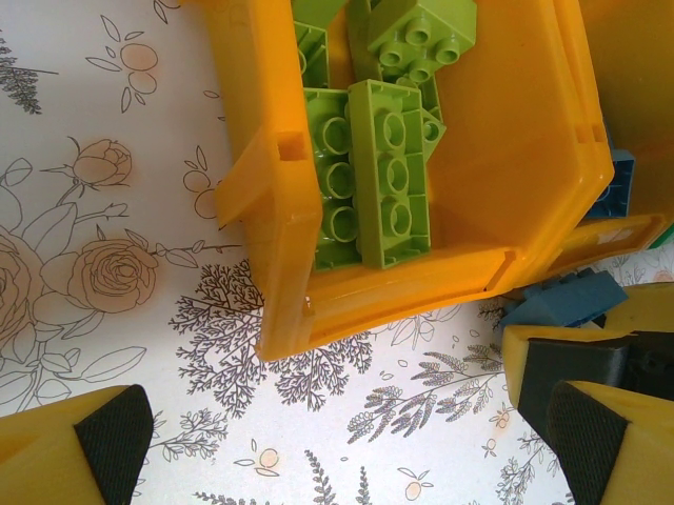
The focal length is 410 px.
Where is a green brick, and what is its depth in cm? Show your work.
Location: (384, 110)
Edges: (384, 83), (394, 264)
Size in the image = sqrt((394 - 384)^2 + (264 - 83)^2) = 181 px
Actual size: about 6.3 cm
Depth = focal length * actual size / size in the image = 410 * 6.3 / 181 = 14.3 cm
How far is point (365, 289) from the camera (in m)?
0.14
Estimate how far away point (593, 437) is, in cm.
7.8
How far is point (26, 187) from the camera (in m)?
0.13
